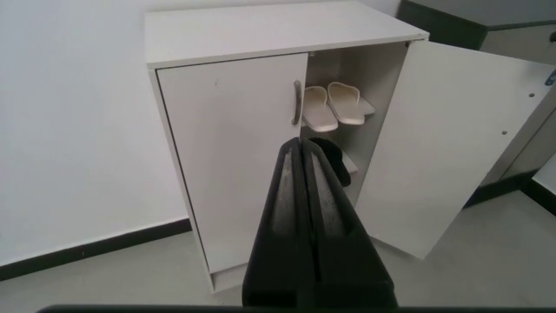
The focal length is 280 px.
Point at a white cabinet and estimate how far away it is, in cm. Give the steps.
Location: (260, 35)
Edge pixels: (172, 153), (546, 93)
Span in the image = sqrt((546 - 172)^2 + (153 - 93)^2) = 379 px
Real span: about 75.5 cm
Depth = focal length * real span / span in the image = 280 * 75.5 / 379 = 55.8 cm
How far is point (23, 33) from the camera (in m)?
0.636
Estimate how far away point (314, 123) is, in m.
0.717
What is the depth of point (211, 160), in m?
0.617
